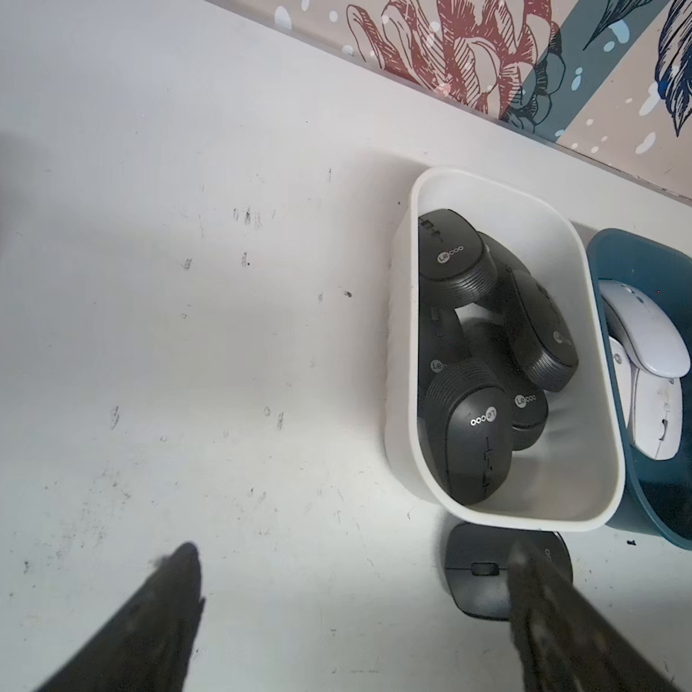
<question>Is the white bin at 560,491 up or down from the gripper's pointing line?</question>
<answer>Down.</answer>
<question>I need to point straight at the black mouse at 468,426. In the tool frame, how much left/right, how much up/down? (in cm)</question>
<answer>Right by 7.4 cm / down by 7.0 cm.</answer>
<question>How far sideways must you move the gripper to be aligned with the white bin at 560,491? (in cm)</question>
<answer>Right by 15.2 cm.</answer>
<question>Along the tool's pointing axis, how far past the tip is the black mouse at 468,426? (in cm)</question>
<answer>13.4 cm.</answer>
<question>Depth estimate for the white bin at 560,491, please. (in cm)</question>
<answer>28.3 cm.</answer>
